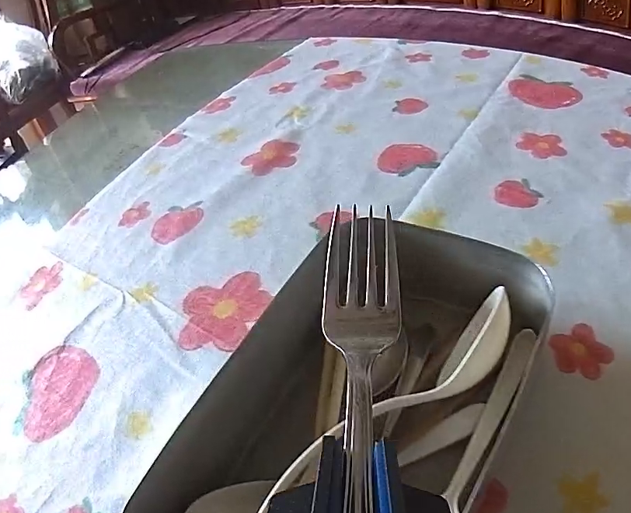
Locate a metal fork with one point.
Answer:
(360, 294)

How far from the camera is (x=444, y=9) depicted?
107.4 cm

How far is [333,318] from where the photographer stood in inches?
6.10

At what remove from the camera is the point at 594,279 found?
10.25 inches

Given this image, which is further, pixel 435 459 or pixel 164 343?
pixel 164 343

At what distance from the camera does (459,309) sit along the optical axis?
0.262 metres

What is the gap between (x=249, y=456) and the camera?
0.228 meters

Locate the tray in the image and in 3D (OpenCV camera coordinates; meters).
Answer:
(221,434), at (-0.046, 0.082, 0.211)

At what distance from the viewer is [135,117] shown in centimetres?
63.8

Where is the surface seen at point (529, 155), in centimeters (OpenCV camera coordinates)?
(17.4, -8.9, 36.4)

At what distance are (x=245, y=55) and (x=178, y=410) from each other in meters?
0.617

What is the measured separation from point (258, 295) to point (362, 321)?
0.550 feet

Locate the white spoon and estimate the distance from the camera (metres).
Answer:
(485, 325), 0.208 metres

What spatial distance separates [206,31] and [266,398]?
1.439 meters

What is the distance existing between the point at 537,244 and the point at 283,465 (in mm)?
210

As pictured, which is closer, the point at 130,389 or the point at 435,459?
the point at 435,459

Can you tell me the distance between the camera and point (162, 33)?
1536 mm

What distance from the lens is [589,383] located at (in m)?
0.213

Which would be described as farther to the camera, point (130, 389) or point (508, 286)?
point (130, 389)

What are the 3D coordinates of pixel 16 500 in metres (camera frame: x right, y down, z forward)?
(-0.200, 0.146, 0.237)
